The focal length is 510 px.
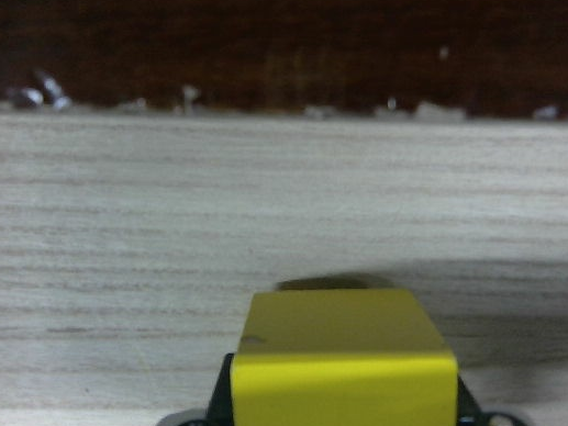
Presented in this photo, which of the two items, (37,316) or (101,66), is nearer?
(101,66)

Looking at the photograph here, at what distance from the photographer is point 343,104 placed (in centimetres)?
7.4

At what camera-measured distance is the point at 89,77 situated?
75 millimetres

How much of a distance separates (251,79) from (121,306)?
119 mm

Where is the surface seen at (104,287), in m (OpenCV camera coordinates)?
(-0.059, 0.024, 0.170)

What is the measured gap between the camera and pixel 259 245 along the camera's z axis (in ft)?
0.547

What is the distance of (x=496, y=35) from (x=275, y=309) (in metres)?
0.098

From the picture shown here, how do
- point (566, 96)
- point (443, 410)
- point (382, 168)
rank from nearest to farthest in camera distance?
point (566, 96) < point (443, 410) < point (382, 168)

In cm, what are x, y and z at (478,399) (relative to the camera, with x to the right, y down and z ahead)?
(6.5, 6.2, 17.2)

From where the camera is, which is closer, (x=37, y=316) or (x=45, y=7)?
(x=45, y=7)

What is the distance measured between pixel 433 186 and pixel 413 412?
0.073 m

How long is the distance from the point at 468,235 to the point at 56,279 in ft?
0.445

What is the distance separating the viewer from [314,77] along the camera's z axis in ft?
0.243

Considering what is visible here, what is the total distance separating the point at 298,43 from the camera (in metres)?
0.074

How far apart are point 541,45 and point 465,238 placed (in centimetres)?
10.0

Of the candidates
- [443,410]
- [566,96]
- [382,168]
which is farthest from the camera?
[382,168]

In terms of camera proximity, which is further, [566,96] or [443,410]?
[443,410]

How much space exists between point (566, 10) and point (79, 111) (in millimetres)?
73

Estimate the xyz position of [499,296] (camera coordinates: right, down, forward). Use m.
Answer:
(0.071, 0.028, 0.167)

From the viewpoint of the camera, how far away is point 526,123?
0.075 metres

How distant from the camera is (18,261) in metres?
0.169

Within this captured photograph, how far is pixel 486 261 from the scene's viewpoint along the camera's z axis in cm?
16.6

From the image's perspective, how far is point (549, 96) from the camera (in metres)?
0.074
